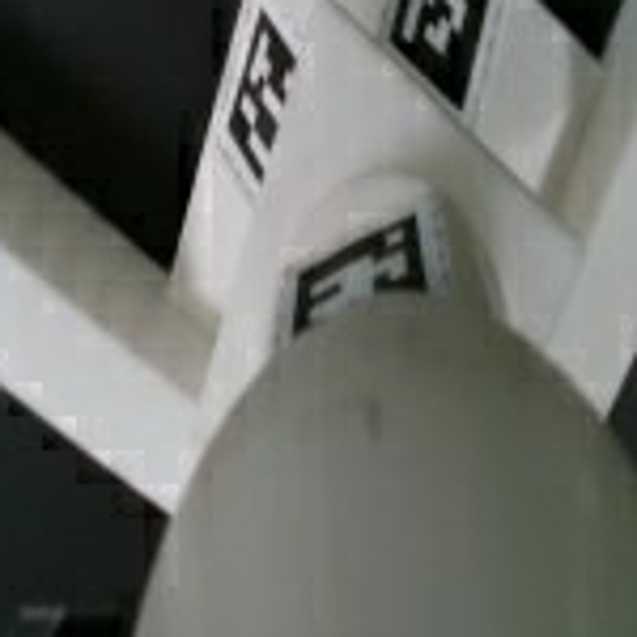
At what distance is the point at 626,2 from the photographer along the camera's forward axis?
0.169 meters

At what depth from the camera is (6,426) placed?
8.23 inches

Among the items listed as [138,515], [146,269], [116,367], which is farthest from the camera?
[138,515]

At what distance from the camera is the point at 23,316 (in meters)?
0.165

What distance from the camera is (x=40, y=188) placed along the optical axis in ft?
0.597

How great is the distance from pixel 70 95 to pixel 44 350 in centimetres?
4.2

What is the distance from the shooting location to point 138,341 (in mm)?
169

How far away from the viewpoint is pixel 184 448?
0.562 ft

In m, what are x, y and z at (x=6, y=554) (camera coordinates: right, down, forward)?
(-0.099, 0.042, 0.220)

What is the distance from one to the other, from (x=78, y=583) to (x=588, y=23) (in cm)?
18.0

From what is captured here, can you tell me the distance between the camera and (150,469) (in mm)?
173

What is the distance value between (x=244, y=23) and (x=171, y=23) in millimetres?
23

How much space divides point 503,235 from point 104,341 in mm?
97

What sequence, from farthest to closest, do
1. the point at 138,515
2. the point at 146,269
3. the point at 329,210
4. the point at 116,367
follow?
1. the point at 138,515
2. the point at 146,269
3. the point at 116,367
4. the point at 329,210

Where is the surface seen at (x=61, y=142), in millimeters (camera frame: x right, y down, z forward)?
(-70, -27, 187)

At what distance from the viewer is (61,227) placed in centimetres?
17.8

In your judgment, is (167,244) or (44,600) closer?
(167,244)

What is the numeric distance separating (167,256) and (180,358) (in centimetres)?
2.6

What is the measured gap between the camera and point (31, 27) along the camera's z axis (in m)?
0.180

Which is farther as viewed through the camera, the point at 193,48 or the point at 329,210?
the point at 193,48

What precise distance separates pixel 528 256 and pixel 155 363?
0.093 m

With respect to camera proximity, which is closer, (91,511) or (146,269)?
(146,269)

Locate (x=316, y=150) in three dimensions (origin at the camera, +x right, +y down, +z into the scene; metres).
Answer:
(0.000, -0.017, 0.120)
